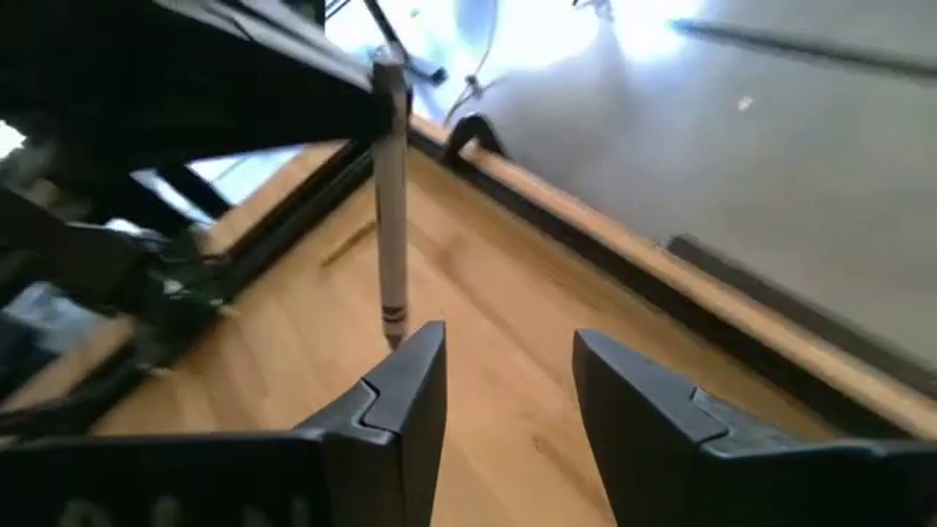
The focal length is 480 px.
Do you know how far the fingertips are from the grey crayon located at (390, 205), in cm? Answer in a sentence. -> The distance separating the grey crayon located at (390, 205) from the fingertips is 5 cm.
